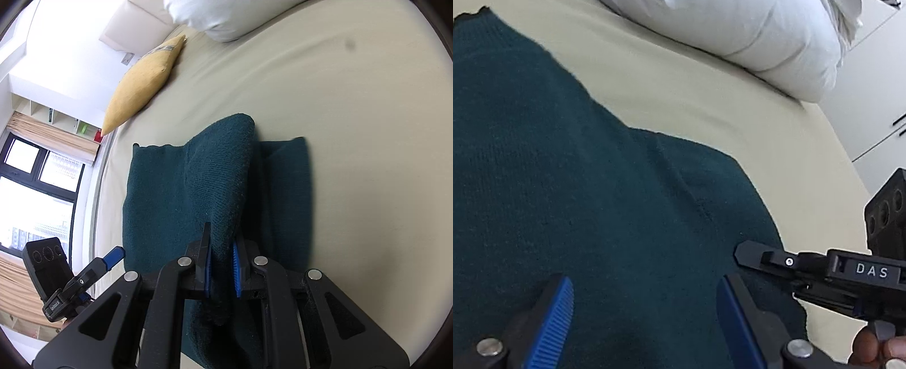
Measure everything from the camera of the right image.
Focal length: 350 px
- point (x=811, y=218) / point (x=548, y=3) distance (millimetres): 442
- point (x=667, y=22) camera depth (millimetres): 423
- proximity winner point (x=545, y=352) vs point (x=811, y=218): point (x=545, y=352)
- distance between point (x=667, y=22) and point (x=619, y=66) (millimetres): 130
